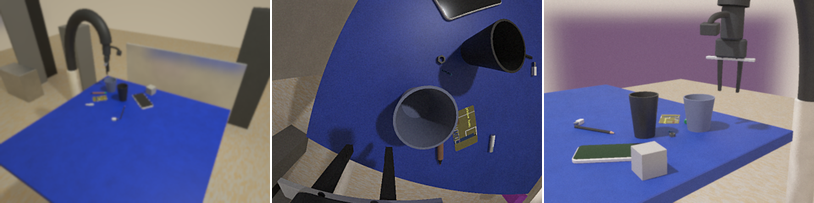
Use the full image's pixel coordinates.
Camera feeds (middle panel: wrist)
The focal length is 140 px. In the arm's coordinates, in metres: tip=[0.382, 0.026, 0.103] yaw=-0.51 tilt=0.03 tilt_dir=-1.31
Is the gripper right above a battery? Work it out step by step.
Battery: at (492, 143)
Going straight down, the gripper lands at: (377, 120)
Gap right in the image: about 0.242 m
Gap up in the image: about -0.056 m
Image right, in the arm's axes = (cos(yaw), sin(yaw)) = (cos(-0.51), sin(-0.51)) = (0.873, -0.488)
Image up, in the arm's axes = (-sin(yaw), cos(yaw)) = (0.488, 0.873)
Move = gap right * image right + gap up * image up = 0.242 * (0.873, -0.488) + (-0.056) * (0.488, 0.873) = (0.184, -0.167) m
Goal = tip + move = (0.382, 0.026) + (0.184, -0.167) = (0.566, -0.141) m
Length of the move = sqrt(0.184^2 + (-0.167)^2) = 0.248 m
Lined up (within 0.02 m)? 0.248 >= 0.02, so no
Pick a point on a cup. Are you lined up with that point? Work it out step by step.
Cup: at (426, 117)
Going straight down, the gripper lands at: (377, 120)
Gap right in the image: about 0.081 m
Gap up in the image: about 0.011 m
Image right, in the arm's axes = (cos(yaw), sin(yaw)) = (cos(-0.51), sin(-0.51)) = (0.873, -0.488)
Image up, in the arm's axes = (-sin(yaw), cos(yaw)) = (0.488, 0.873)
Move = gap right * image right + gap up * image up = 0.081 * (0.873, -0.488) + 0.011 * (0.488, 0.873) = (0.076, -0.030) m
Goal = tip + move = (0.382, 0.026) + (0.076, -0.030) = (0.458, -0.004) m
Length of the move = sqrt(0.076^2 + (-0.030)^2) = 0.082 m
Lined up (within 0.02 m)? 0.082 >= 0.02, so no
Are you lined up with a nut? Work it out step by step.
Nut: at (443, 57)
Going straight down, the gripper lands at: (377, 120)
Gap right in the image: about 0.107 m
Gap up in the image: about 0.109 m
Image right, in the arm's axes = (cos(yaw), sin(yaw)) = (cos(-0.51), sin(-0.51)) = (0.873, -0.488)
Image up, in the arm's axes = (-sin(yaw), cos(yaw)) = (0.488, 0.873)
Move = gap right * image right + gap up * image up = 0.107 * (0.873, -0.488) + 0.109 * (0.488, 0.873) = (0.147, 0.043) m
Goal = tip + move = (0.382, 0.026) + (0.147, 0.043) = (0.529, 0.069) m
Length of the move = sqrt(0.147^2 + 0.043^2) = 0.153 m
Lined up (within 0.02 m)? 0.153 >= 0.02, so no
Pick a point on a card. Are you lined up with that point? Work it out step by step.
Card: at (465, 128)
Going straight down, the gripper lands at: (377, 120)
Gap right in the image: about 0.167 m
Gap up in the image: about -0.019 m
Image right, in the arm's axes = (cos(yaw), sin(yaw)) = (cos(-0.51), sin(-0.51)) = (0.873, -0.488)
Image up, in the arm's axes = (-sin(yaw), cos(yaw)) = (0.488, 0.873)
Move = gap right * image right + gap up * image up = 0.167 * (0.873, -0.488) + (-0.019) * (0.488, 0.873) = (0.137, -0.098) m
Goal = tip + move = (0.382, 0.026) + (0.137, -0.098) = (0.519, -0.072) m
Length of the move = sqrt(0.137^2 + (-0.098)^2) = 0.168 m
Lined up (within 0.02 m)? 0.168 >= 0.02, so no
